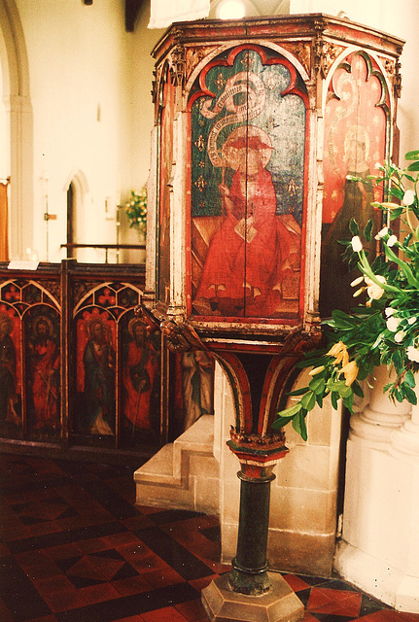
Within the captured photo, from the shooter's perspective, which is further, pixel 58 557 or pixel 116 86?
pixel 116 86

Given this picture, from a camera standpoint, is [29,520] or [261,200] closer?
[261,200]

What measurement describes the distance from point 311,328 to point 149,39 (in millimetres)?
14962

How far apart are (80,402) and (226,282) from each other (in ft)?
8.61

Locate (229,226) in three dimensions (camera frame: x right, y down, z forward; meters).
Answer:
(0.07, -0.29, 2.34)

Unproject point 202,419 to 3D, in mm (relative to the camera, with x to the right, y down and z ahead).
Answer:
(-43, 686, 4277)

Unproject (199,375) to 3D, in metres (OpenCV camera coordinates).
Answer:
(-0.06, 0.43, 4.44)

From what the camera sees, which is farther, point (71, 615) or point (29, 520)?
point (29, 520)

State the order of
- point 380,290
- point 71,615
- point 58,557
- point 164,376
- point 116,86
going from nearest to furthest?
point 380,290 < point 71,615 < point 58,557 < point 164,376 < point 116,86

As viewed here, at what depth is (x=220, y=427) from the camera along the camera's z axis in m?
3.58

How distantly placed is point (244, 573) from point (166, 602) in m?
0.37

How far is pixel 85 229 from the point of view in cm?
1292

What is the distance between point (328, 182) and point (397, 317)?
0.61m

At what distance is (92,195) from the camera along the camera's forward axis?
1321 centimetres

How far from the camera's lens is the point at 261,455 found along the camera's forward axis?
2.61 metres

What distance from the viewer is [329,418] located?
9.95 feet

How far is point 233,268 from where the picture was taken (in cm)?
235

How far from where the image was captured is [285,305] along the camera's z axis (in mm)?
2324

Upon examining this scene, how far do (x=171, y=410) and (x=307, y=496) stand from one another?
1.58 meters

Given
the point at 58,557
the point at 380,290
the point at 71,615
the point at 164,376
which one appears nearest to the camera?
the point at 380,290

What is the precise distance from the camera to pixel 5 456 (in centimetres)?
469

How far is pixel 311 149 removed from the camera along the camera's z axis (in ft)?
7.41

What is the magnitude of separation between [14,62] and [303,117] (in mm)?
8746
